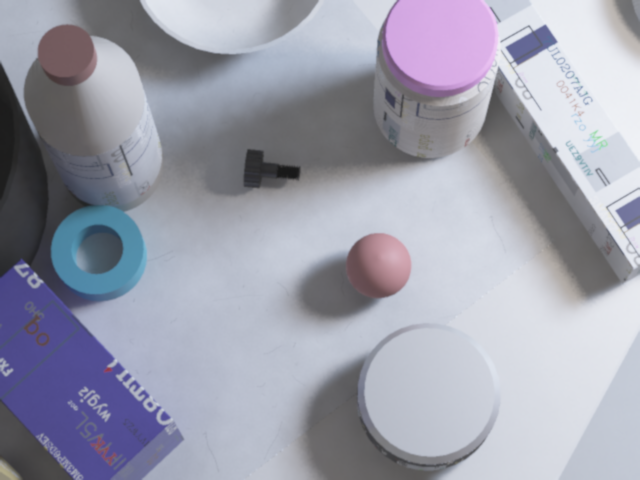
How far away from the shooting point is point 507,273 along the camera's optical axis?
103.3 cm

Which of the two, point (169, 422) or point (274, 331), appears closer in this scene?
point (169, 422)

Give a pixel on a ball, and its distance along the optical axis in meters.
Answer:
[378, 265], 0.994 meters

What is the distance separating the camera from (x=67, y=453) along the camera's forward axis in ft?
3.059

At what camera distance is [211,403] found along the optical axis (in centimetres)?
101.2

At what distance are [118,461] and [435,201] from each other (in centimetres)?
26.5

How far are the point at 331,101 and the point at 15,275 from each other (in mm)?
239

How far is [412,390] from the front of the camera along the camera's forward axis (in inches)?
38.50

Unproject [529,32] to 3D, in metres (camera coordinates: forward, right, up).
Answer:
(1.036, 0.131, 0.130)

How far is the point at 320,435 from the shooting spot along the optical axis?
3.305 feet

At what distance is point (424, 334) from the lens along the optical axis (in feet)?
3.238

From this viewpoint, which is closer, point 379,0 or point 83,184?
point 83,184

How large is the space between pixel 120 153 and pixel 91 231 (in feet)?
0.330

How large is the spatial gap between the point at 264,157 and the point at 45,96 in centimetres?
19.4

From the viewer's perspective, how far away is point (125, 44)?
1.077m

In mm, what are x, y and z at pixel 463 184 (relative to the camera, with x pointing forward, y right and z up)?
(1049, 91, 35)

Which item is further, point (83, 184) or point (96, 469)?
point (83, 184)

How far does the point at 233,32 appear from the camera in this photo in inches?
42.16
